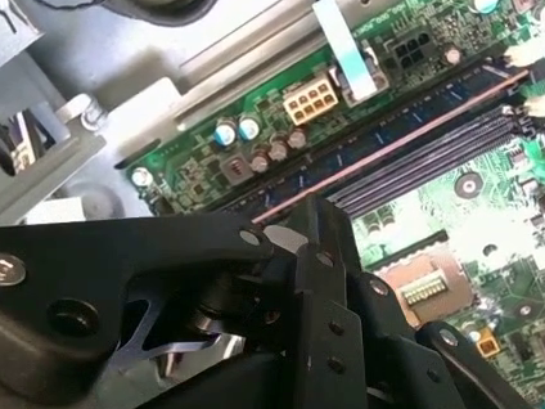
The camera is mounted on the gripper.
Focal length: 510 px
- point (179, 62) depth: 8.4 inches
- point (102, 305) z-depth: 2.9 inches
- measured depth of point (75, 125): 8.1 inches
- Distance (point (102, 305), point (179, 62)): 6.2 inches
